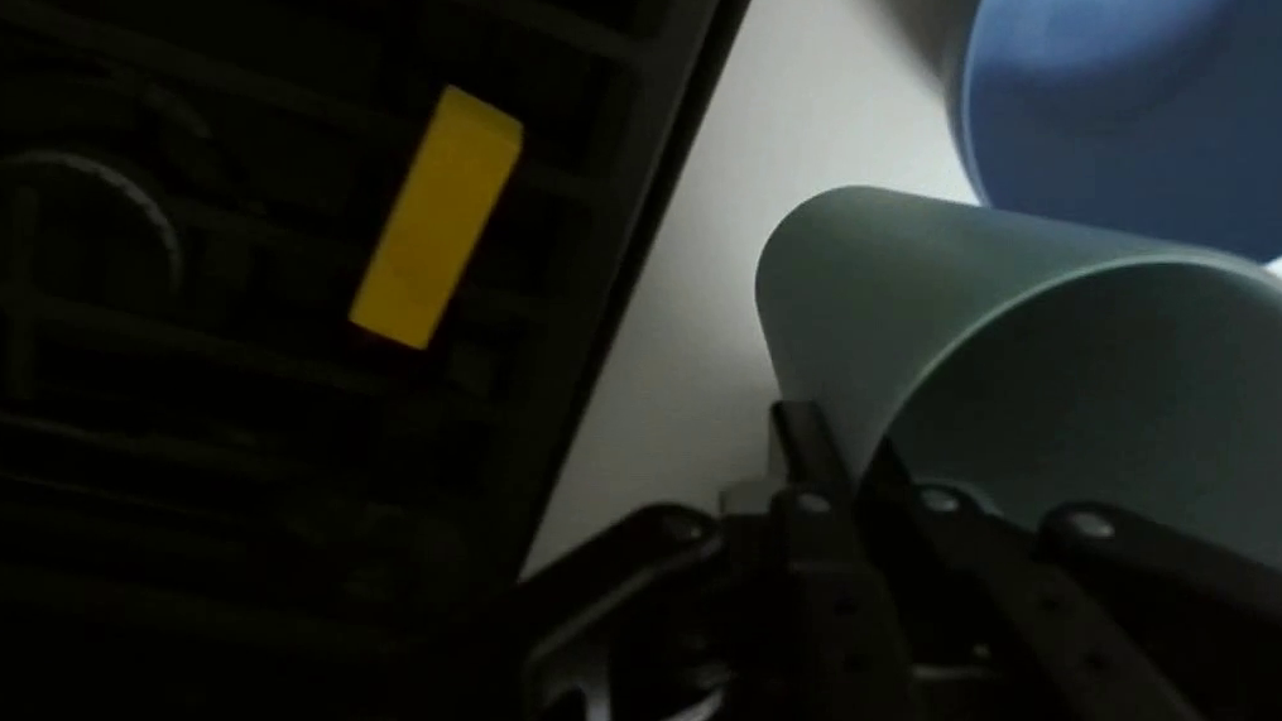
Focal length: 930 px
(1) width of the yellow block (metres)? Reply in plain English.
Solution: My estimate is 0.027 m.
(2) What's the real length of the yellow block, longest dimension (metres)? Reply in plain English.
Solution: 0.085 m.
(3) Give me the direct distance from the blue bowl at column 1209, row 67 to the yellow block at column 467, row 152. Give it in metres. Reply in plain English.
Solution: roughly 0.277 m
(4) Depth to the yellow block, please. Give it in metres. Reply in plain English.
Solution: The camera is 0.282 m from the yellow block.
